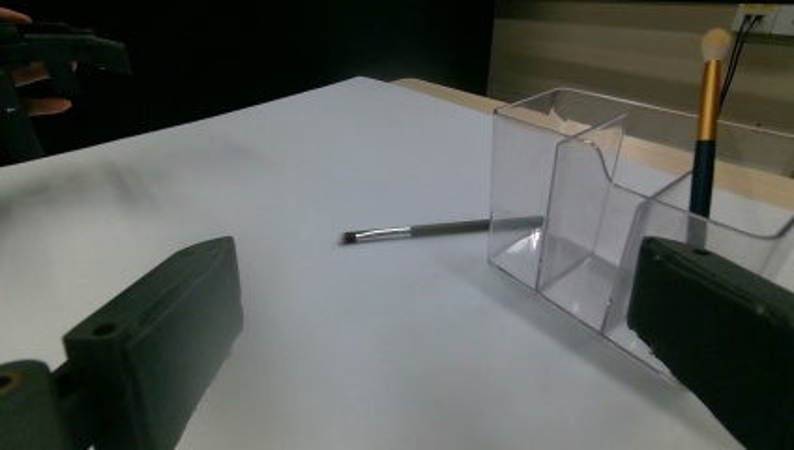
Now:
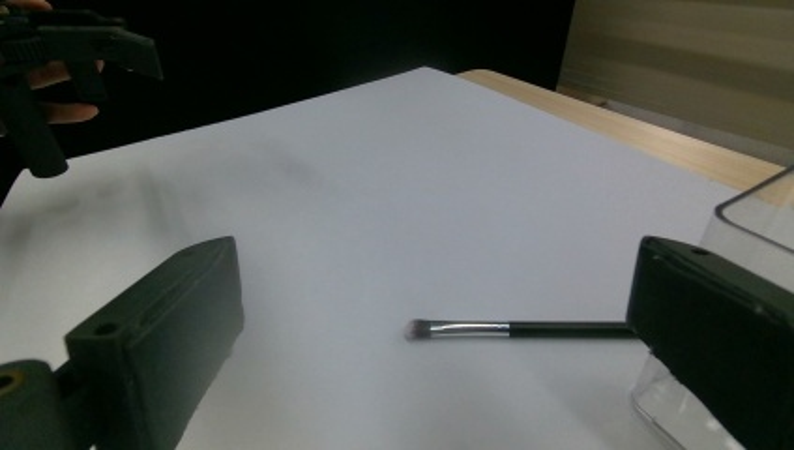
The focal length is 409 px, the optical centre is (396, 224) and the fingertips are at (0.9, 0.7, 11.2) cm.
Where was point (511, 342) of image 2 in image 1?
[413, 239]
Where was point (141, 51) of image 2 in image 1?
[113, 53]
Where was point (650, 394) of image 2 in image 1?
[500, 255]
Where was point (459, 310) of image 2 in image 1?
[377, 225]
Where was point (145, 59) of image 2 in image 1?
[116, 59]
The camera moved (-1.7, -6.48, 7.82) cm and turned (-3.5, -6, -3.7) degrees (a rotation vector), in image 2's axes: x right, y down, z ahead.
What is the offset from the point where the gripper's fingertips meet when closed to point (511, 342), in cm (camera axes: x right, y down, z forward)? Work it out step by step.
Match in image 1: (413, 239)
Lens distortion: small
Corrected for the turn = (413, 239) rotated by (3.5, 6, 3.7) degrees = (456, 216)
Disparity in y = 216 - 342 = -126 px
Pixels from centre = 216 - 224 = -8 px
Depth = (focal length * move down - pixels from centre * move ahead) / disparity = (409 * (-6.48) - (-8) * 7.82) / (-126) = (-2650.32 - (-62.56)) / (-126) = -2587.76 / (-126) = 20.5 cm
Right of the camera = (x - centre x) * depth / focal length = (511 - 396) * 20.5 / 409 = 5.8 cm
Down from the camera = (y - centre y) * depth / focal length = (342 - 224) * 20.5 / 409 = 5.9 cm
Offset = (right, down, depth) - fingertips = (5.8, 5.9, 20.5) - (0.9, 0.7, 11.2) = (4.9, 5.2, 9.3) cm
If I closed now, would that point be between the fingertips? no
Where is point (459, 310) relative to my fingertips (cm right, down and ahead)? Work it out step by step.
Match in image 1: (377, 225)
Lens distortion: small
Corrected for the turn = (377, 225) rotated by (3.5, 6, 3.7) degrees = (421, 200)
Disparity in y = 200 - 310 = -110 px
Pixels from centre = 200 - 224 = -24 px
Depth = (focal length * move down - pixels from centre * move ahead) / disparity = (409 * (-6.48) - (-24) * 7.82) / (-110) = (-2650.32 - (-187.68)) / (-110) = -2462.64 / (-110) = 22.4 cm
Right of the camera = (x - centre x) * depth / focal length = (459 - 396) * 22.4 / 409 = 3.5 cm
Down from the camera = (y - centre y) * depth / focal length = (310 - 224) * 22.4 / 409 = 4.7 cm
Offset = (right, down, depth) - fingertips = (3.5, 4.7, 22.4) - (0.9, 0.7, 11.2) = (2.6, 4.0, 11.2) cm
If I closed now, would that point be between the fingertips? no
